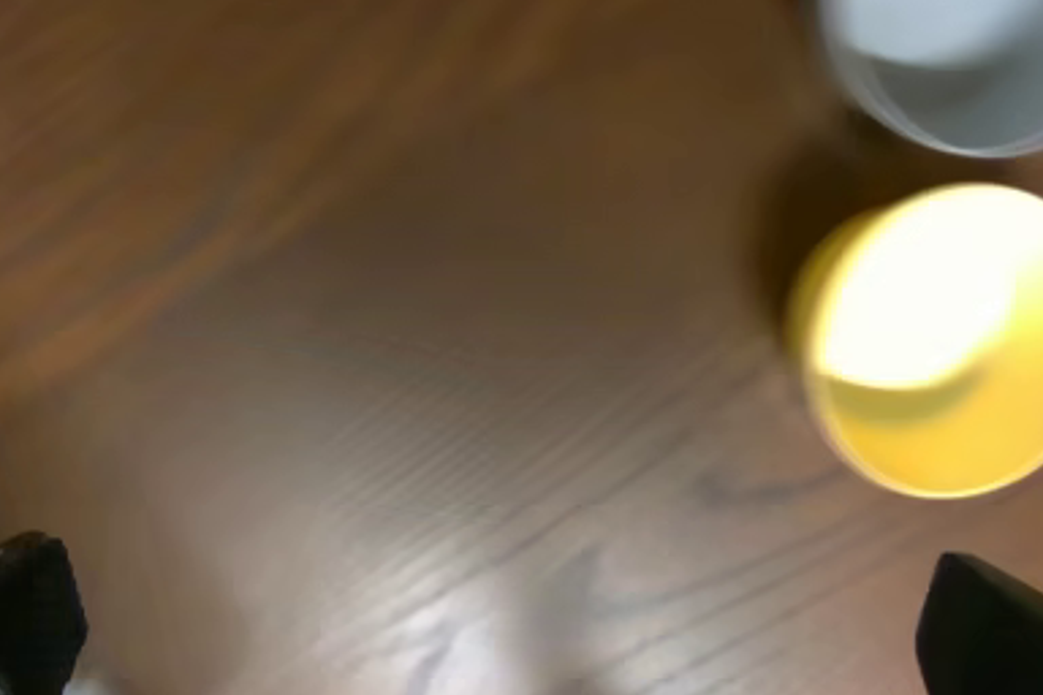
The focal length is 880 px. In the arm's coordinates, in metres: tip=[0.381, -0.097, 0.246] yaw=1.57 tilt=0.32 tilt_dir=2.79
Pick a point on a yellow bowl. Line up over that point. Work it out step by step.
Yellow bowl: at (949, 422)
Where the gripper would land: (417, 298)
Gap right in the image ≈ 0.221 m
Gap up in the image ≈ -0.053 m
Image right, in the arm's axes = (cos(yaw), sin(yaw)) = (cos(1.57), sin(1.57)) = (0.001, 1.000)
Image up, in the arm's axes = (-sin(yaw), cos(yaw)) = (-1.000, 0.001)
Move = gap right · image right + gap up · image up = 0.221 · (0.001, 1.000) + (-0.053) · (-1.000, 0.001) = (0.053, 0.221) m
Goal = tip + move = (0.381, -0.097) + (0.053, 0.221) = (0.434, 0.124) m
Length of the move = √(0.053² + 0.221²) = 0.227 m
Lined up already (within 0.02 m)? 0.227 ≥ 0.02, so no
